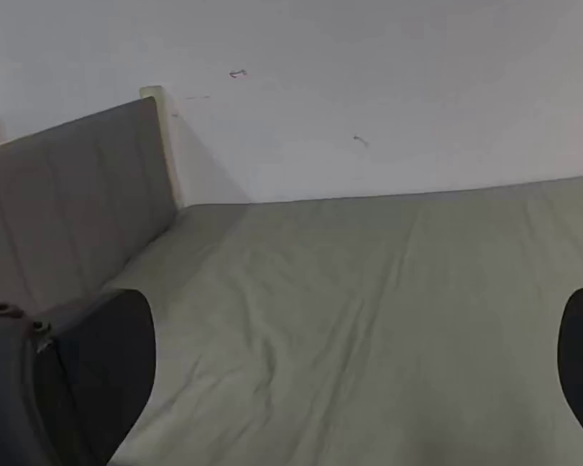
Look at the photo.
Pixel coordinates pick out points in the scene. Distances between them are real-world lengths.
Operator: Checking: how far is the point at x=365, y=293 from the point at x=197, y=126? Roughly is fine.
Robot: approximately 73 centimetres
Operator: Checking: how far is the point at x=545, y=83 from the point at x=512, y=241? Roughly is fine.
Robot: approximately 49 centimetres
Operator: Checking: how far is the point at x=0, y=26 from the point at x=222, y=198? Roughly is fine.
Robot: approximately 109 centimetres
